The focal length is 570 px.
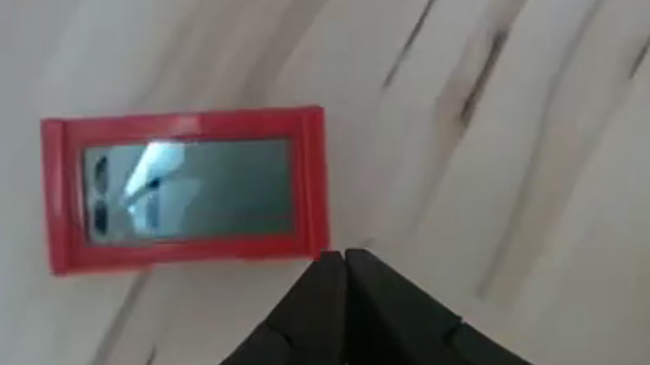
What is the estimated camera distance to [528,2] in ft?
0.484

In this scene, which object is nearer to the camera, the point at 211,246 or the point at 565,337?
the point at 211,246

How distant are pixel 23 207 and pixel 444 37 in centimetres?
11.1

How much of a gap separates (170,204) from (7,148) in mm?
43

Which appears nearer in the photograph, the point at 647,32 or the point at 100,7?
the point at 100,7

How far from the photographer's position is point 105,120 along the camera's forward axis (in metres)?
0.124

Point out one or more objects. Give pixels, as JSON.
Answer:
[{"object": "grey window", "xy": [184, 192]}]

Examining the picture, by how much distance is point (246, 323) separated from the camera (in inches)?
5.49

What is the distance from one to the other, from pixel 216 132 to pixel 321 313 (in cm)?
6.3

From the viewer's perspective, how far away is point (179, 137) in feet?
0.415

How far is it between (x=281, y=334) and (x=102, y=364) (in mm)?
84

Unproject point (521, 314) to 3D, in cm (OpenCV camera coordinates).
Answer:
(5.1, 3.4, 14.9)

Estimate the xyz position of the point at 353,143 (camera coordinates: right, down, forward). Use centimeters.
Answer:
(0.7, -1.0, 14.2)

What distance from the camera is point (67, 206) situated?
0.123m

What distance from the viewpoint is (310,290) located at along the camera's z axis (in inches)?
3.35

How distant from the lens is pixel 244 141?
0.423ft

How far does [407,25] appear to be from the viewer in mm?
143
